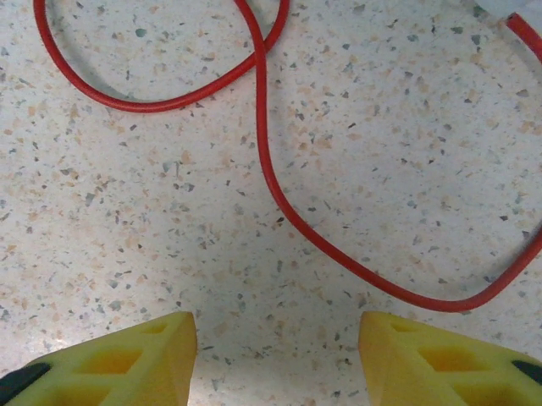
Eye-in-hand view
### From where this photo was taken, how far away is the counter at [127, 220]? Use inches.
about 4.2 inches

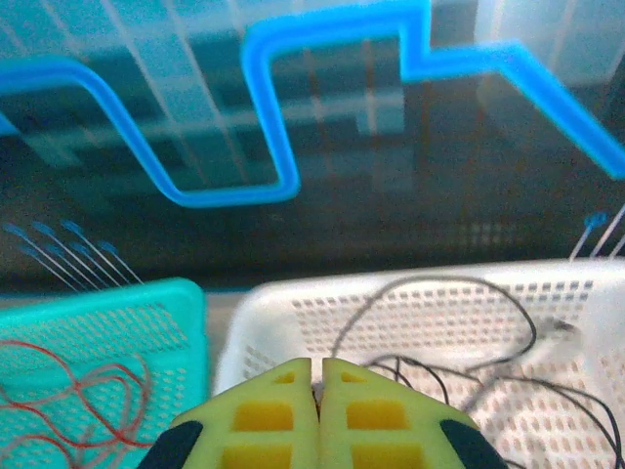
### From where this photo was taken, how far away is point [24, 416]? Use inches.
about 16.3 inches

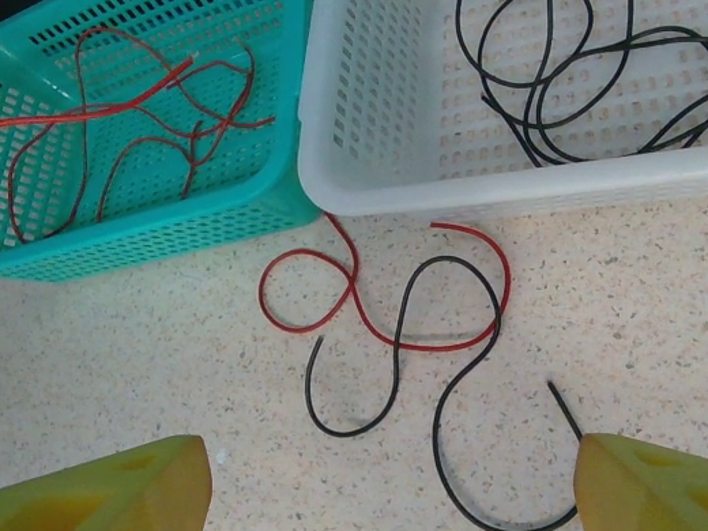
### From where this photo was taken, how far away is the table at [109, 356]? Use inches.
about 17.6 inches

